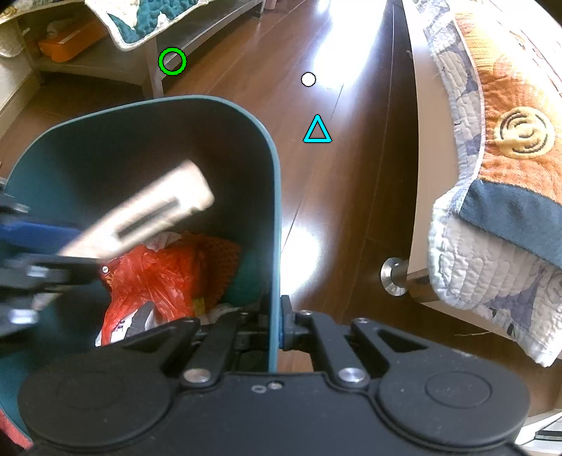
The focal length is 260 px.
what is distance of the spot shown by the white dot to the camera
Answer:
58.4 centimeters.
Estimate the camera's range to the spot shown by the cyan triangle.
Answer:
53.0 centimeters.
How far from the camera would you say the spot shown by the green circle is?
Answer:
39.8 centimeters.
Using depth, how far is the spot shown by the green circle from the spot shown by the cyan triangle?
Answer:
34.1 centimeters.
